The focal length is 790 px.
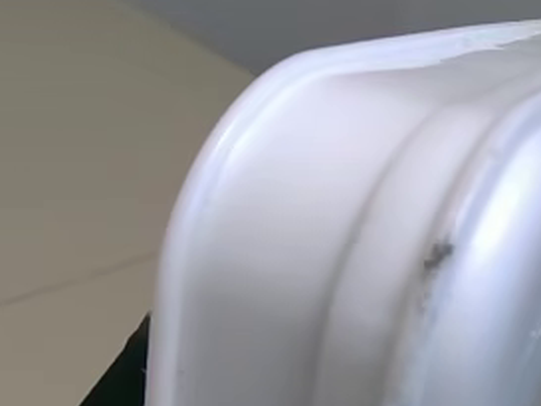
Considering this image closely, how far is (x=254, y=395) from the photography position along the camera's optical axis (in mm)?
80

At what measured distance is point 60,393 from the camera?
424 millimetres

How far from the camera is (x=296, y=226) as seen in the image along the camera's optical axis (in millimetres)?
80

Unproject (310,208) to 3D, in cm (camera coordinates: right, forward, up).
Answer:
(0.4, 8.0, -0.1)

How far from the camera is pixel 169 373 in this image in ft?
0.269

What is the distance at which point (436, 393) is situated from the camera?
7.7cm

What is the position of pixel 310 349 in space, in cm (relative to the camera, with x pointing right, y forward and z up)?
(0.4, 7.9, -1.5)

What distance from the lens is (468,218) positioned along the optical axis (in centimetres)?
7.7

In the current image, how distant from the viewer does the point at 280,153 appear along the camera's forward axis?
8.3cm

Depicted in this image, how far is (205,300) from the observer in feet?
0.266

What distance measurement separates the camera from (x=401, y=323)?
76 mm
